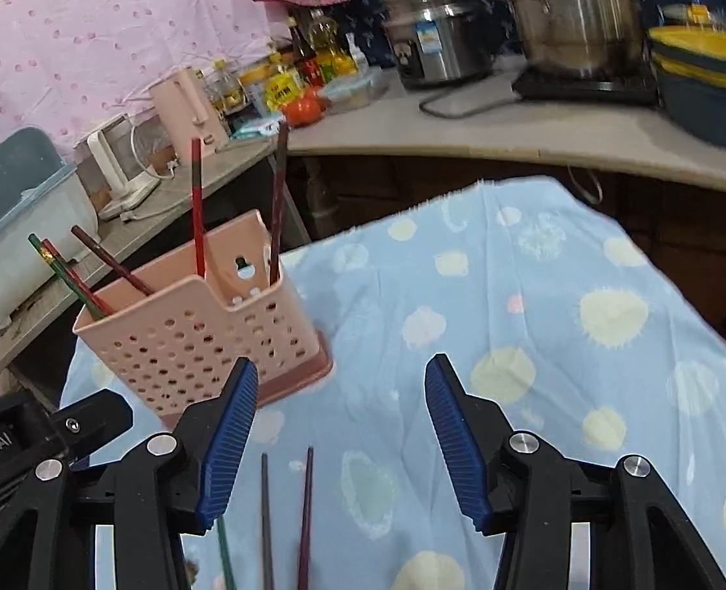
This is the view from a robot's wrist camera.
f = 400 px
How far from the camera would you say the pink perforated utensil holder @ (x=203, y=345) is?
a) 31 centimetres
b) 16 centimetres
a
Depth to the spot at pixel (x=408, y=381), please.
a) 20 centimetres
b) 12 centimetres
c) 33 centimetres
c
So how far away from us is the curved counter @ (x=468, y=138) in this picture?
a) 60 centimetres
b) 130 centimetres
a
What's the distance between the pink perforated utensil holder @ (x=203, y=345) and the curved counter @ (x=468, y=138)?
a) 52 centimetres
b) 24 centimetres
a
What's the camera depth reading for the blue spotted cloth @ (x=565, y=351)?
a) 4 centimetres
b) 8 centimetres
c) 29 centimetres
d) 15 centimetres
c
